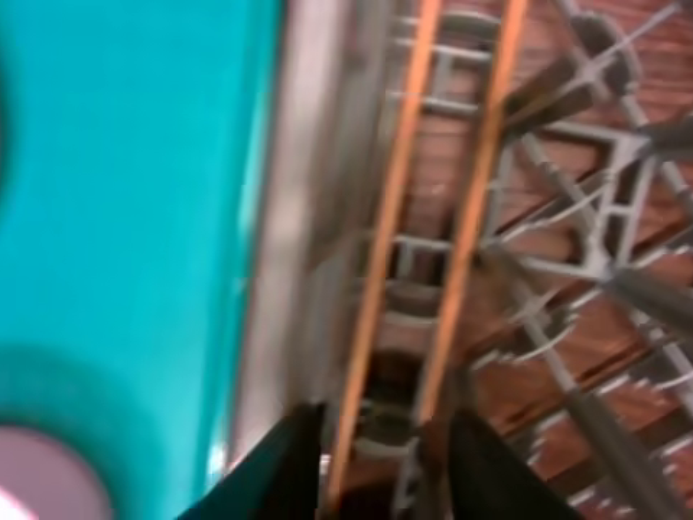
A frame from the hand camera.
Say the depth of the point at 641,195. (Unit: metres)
It's about 0.163 metres away.

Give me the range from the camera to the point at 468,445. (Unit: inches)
Estimated at 2.9 inches.

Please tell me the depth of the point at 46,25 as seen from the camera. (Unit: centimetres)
Looks like 19.9 centimetres.

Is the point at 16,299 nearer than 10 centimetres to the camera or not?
No

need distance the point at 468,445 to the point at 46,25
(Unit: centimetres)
They're about 22.7 centimetres apart.

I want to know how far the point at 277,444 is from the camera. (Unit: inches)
It's roughly 3.0 inches from the lens.

